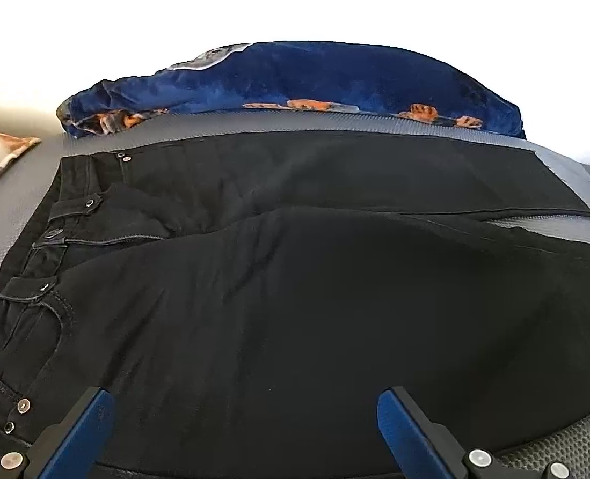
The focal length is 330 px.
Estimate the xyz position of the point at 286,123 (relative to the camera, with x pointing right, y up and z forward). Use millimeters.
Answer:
(-9, 172, 473)

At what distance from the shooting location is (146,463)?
0.442 feet

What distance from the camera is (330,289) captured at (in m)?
0.224

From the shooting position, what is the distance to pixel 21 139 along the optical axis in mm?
468

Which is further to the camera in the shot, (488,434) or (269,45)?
(269,45)

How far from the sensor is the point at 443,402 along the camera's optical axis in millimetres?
169

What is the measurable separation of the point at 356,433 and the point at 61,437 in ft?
0.477

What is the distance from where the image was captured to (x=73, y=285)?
8.52 inches

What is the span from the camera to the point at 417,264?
24.6cm

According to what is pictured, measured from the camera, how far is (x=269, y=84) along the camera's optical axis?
0.468m

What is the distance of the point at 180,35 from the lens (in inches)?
19.48

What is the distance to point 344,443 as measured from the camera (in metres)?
0.152

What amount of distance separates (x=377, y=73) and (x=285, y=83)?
146mm

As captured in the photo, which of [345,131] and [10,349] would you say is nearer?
[10,349]

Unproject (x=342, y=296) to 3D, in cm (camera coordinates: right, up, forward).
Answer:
(3.2, -3.8, 22.2)

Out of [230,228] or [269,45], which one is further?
[269,45]

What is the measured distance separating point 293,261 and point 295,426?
11.1cm

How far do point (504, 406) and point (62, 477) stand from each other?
23.1cm

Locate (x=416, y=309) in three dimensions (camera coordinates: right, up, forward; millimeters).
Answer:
(85, -45, 218)

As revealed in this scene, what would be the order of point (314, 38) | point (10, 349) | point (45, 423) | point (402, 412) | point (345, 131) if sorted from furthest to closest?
point (314, 38) → point (345, 131) → point (10, 349) → point (45, 423) → point (402, 412)

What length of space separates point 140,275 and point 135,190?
11.7 centimetres

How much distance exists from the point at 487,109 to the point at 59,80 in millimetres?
820

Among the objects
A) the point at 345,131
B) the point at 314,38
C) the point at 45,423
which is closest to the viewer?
the point at 45,423
